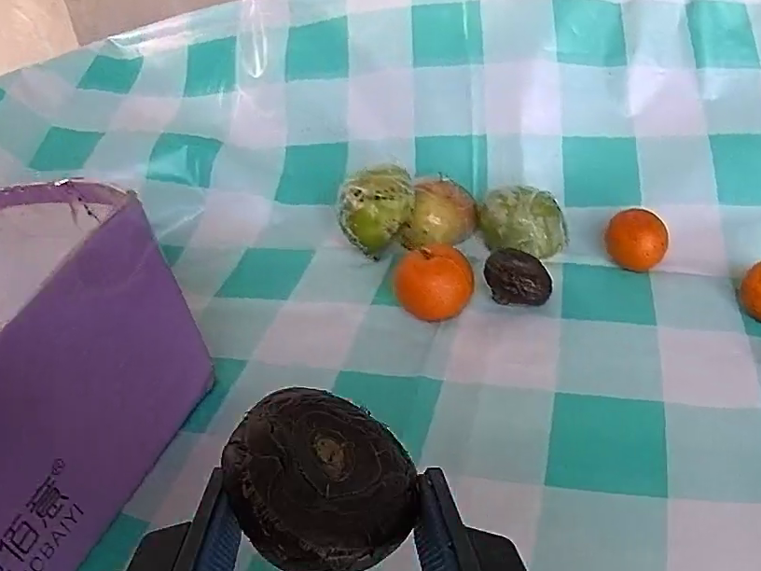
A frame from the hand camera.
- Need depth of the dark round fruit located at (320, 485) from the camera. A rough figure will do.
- ~11 cm
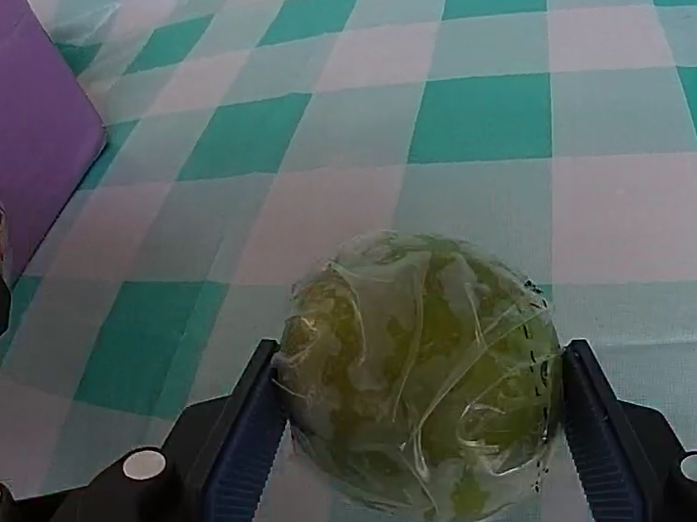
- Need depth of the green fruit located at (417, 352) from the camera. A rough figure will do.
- ~10 cm
